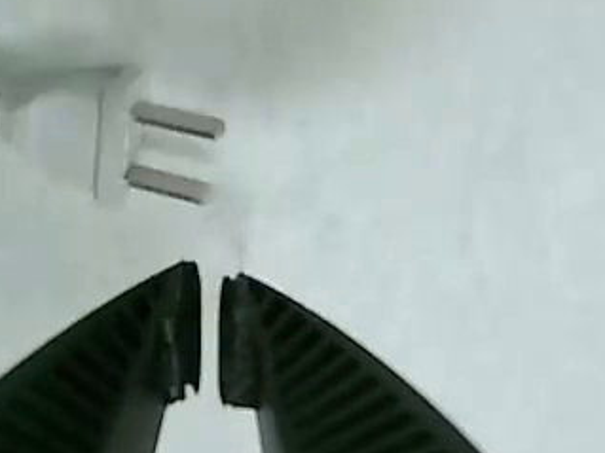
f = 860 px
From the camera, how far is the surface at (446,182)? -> 153 mm
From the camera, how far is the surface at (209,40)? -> 141 mm
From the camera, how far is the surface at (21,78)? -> 149 mm
